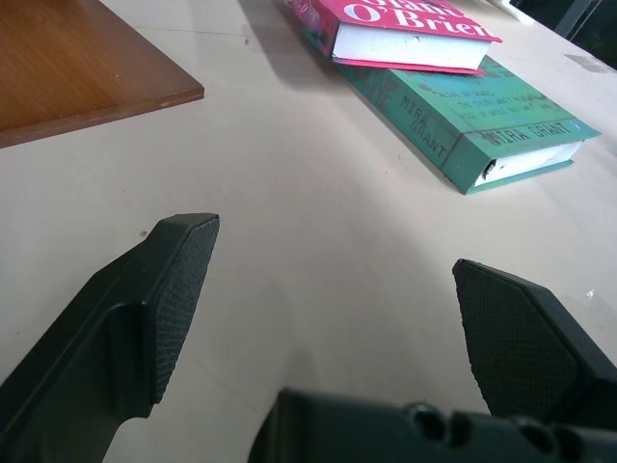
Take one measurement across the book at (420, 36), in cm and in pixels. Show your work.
Real span: about 15.7 cm
Endpoints: (309, 36), (496, 36)
Span in pixels = 496 - 309 = 187 px
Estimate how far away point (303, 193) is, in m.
0.202
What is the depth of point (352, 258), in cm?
18.0
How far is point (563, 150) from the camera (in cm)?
28.8
